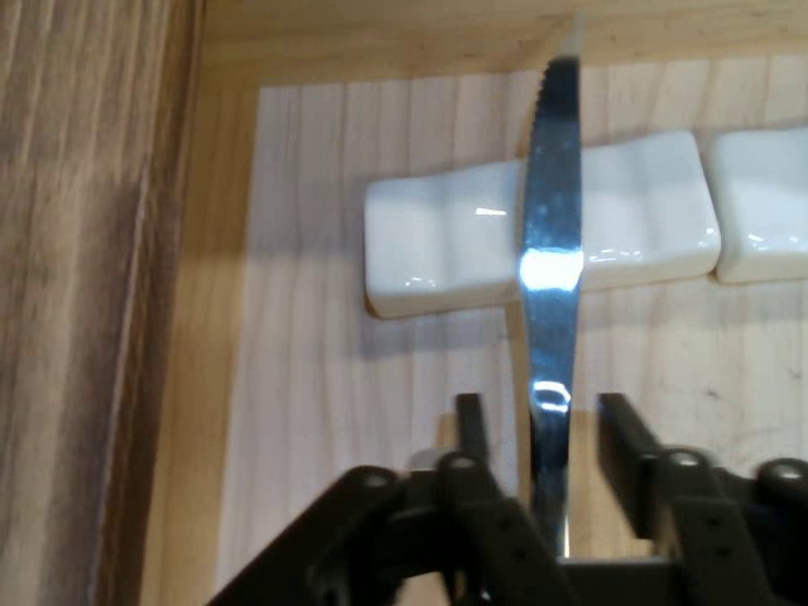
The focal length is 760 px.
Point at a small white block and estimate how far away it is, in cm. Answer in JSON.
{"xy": [755, 167], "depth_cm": 22.6}
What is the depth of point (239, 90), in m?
0.287
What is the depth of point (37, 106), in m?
0.165
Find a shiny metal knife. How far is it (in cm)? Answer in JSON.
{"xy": [551, 261], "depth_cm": 22.6}
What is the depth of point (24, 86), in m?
0.167
